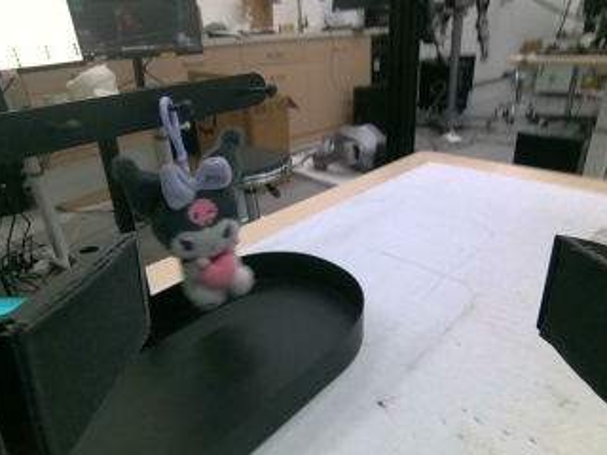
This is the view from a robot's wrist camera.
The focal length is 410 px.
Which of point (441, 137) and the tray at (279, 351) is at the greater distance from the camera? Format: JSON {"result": "point (441, 137)"}
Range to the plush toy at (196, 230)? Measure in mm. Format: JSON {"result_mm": 291}
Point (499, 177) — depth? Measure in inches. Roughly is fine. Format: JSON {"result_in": 25}
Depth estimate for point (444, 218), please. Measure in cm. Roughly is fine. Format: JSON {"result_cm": 51}
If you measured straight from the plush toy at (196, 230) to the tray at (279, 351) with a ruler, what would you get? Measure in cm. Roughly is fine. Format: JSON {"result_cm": 11}
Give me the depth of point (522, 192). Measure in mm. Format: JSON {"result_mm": 579}
